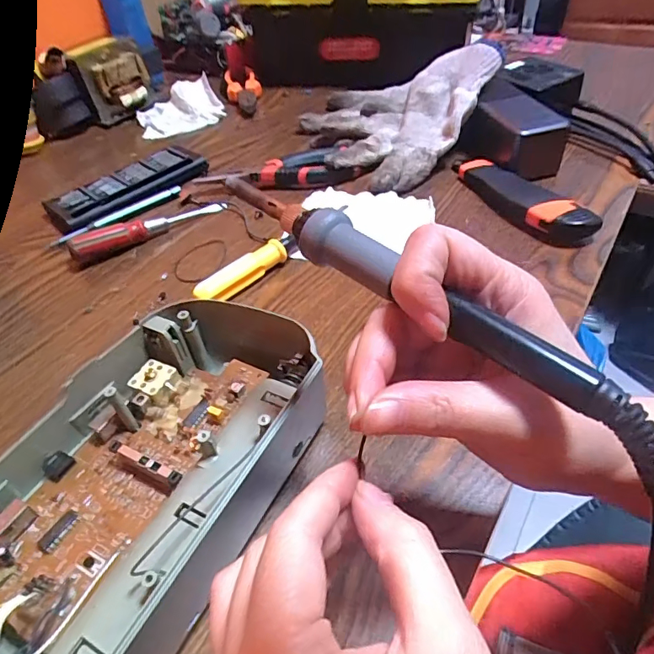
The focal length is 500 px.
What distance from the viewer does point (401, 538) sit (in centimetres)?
13.5

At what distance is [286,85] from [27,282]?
436 mm

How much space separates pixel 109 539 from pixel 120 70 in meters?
0.584

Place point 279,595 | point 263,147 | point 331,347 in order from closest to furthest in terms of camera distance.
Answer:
point 279,595 → point 331,347 → point 263,147

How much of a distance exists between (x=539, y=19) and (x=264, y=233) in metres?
1.130

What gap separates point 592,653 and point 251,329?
33.8 centimetres

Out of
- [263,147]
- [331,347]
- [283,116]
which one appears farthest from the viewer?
[283,116]

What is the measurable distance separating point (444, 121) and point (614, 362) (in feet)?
3.165

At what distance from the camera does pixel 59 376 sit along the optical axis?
0.340 m

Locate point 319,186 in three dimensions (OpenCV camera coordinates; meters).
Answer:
(-0.007, -0.138, 0.489)

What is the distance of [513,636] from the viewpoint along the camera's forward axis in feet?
1.163

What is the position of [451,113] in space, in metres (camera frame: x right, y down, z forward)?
(0.123, -0.212, 0.493)

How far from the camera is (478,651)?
11.8 centimetres

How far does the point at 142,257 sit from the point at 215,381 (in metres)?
0.185

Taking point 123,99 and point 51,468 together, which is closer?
point 51,468

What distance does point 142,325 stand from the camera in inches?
11.40

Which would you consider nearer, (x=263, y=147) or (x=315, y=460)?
(x=315, y=460)

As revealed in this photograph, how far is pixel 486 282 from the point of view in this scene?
0.551 ft

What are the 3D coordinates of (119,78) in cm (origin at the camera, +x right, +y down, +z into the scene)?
(-25.7, -30.8, 61.6)

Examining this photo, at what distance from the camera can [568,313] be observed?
351 millimetres

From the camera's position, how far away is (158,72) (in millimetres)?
715

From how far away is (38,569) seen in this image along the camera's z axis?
0.224m

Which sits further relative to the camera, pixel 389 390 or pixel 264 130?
pixel 264 130
